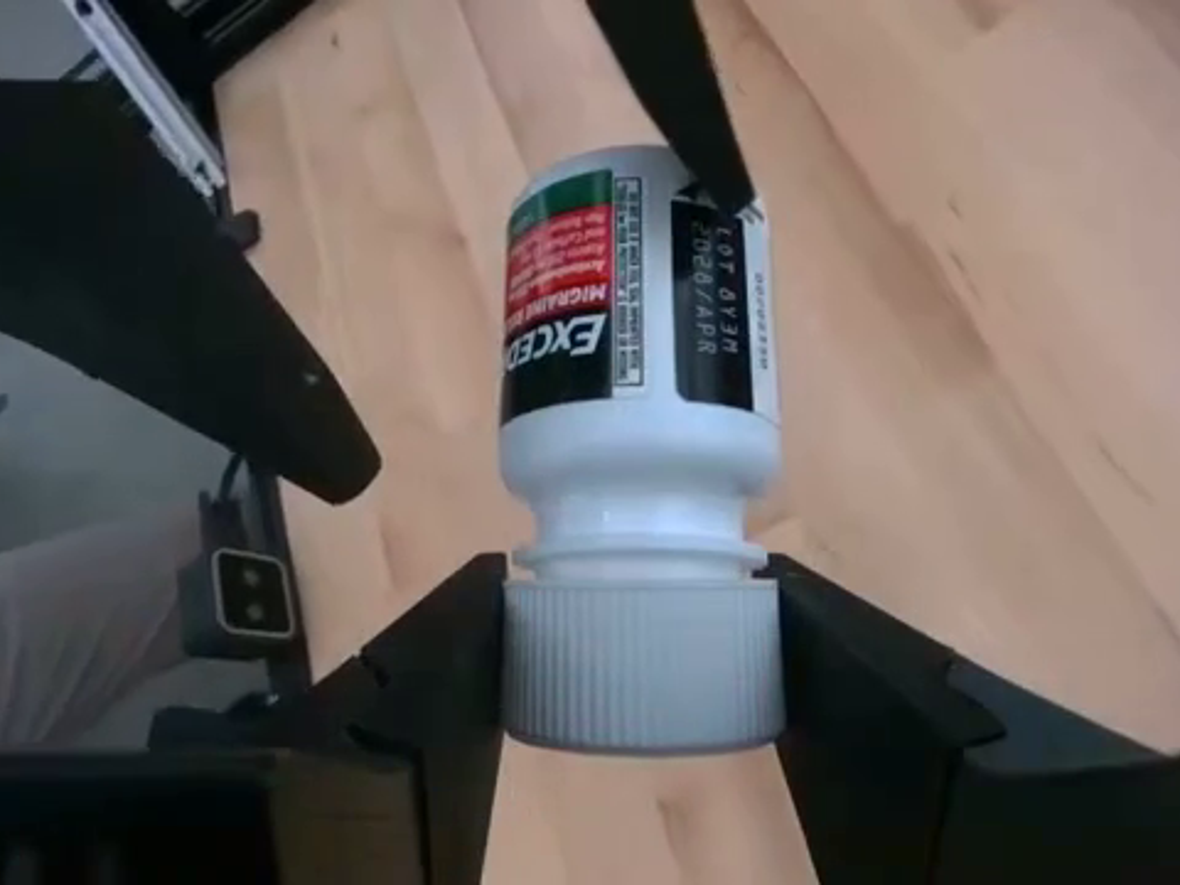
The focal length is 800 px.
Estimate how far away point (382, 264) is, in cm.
45.7
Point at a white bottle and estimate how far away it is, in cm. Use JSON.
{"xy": [637, 392], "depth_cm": 8.6}
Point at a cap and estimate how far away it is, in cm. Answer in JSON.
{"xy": [645, 660], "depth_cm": 8.1}
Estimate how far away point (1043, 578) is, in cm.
27.0
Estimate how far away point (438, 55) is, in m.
0.491
